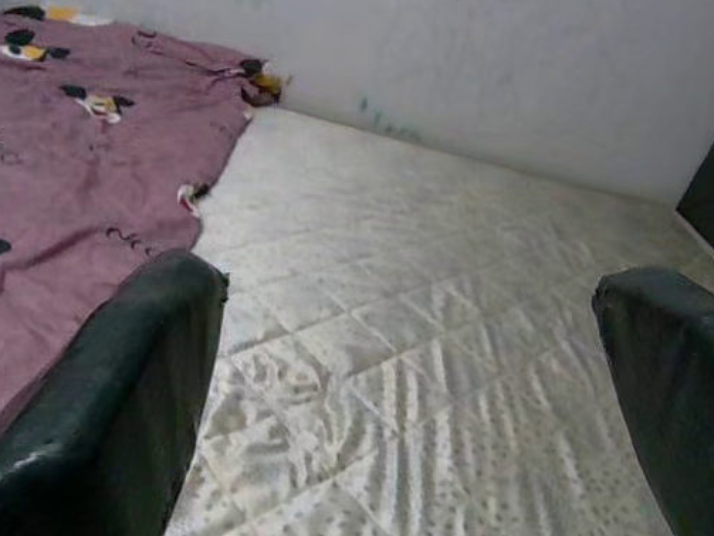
closest between the point at (196, 403) and the point at (27, 16)	the point at (196, 403)
camera range to the point at (602, 465)	669 mm
the point at (295, 102) vs the point at (497, 220) depth delta	223 mm
the point at (304, 163) depth value	1137 mm
